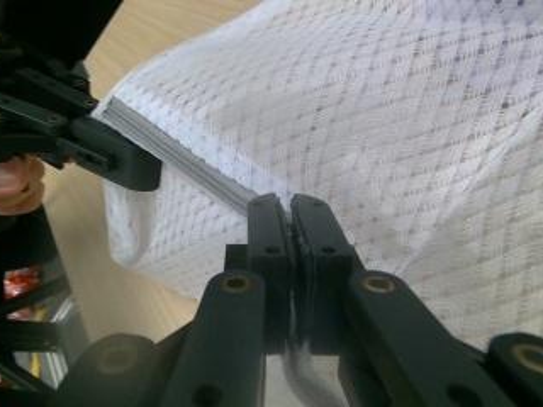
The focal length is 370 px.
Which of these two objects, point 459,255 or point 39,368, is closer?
point 459,255

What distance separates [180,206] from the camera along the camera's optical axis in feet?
0.490

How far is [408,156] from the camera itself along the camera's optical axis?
0.146 metres

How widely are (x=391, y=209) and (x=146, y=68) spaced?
0.357 ft

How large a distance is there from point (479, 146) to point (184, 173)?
0.350 feet

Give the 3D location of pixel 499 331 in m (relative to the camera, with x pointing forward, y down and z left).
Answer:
(0.115, 0.039, -0.069)

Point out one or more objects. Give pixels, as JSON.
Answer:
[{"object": "band", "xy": [182, 160]}]

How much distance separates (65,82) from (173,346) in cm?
13.8

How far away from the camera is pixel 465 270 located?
0.125 metres

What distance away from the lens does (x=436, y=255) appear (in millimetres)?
131

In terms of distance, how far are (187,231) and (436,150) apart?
0.103m

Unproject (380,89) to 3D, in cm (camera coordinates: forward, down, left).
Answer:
(15.5, -4.8, -4.5)

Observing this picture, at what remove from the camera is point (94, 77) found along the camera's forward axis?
0.365 m

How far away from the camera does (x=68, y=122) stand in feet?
0.432

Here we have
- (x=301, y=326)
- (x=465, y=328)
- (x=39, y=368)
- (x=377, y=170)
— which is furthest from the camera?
(x=39, y=368)

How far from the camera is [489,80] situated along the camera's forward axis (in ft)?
0.451

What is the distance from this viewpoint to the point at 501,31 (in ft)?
0.457
